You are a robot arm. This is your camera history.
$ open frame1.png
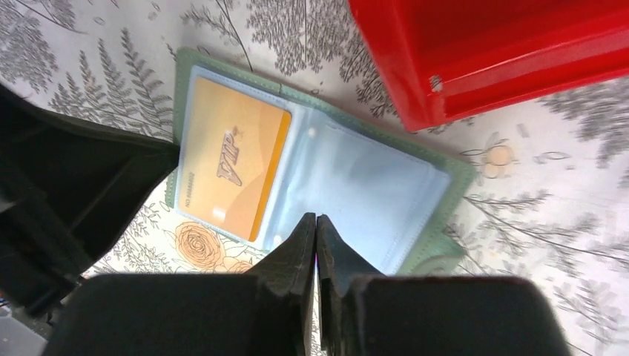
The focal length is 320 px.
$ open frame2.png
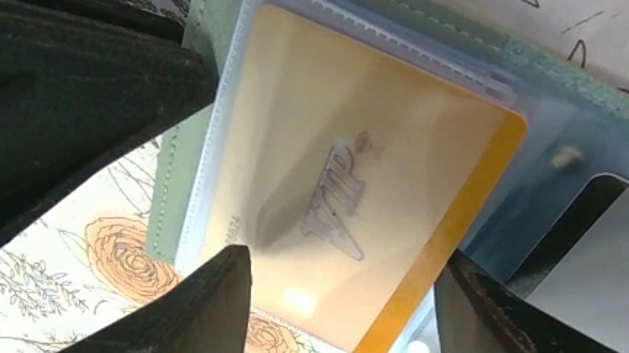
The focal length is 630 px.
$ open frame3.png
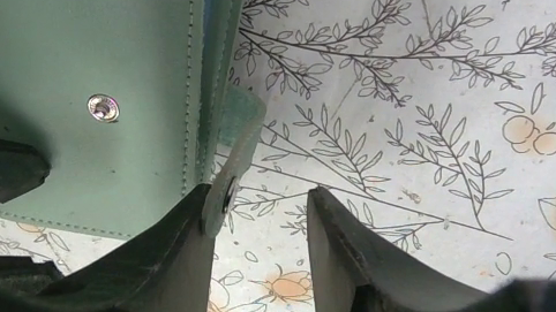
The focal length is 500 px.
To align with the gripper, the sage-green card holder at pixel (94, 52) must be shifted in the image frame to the right.
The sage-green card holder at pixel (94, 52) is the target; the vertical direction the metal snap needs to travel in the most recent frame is up.
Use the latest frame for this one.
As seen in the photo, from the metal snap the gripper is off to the right.
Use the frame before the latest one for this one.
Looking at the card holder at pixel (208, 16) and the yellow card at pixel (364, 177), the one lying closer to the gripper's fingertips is the yellow card.
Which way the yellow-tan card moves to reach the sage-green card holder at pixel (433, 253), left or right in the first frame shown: right.
